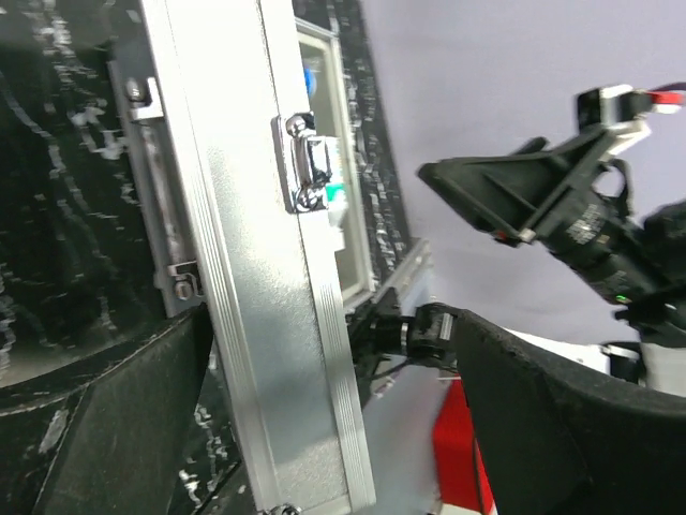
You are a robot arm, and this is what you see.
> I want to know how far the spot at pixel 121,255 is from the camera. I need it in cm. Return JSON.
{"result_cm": 32.7}
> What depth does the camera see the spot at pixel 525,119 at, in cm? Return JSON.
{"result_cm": 69.2}
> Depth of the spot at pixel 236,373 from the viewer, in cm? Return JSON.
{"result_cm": 12.5}
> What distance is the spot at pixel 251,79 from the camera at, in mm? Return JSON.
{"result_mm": 125}
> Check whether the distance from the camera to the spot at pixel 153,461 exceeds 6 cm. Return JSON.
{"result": true}
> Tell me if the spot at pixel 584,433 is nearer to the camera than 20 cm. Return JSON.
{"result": true}
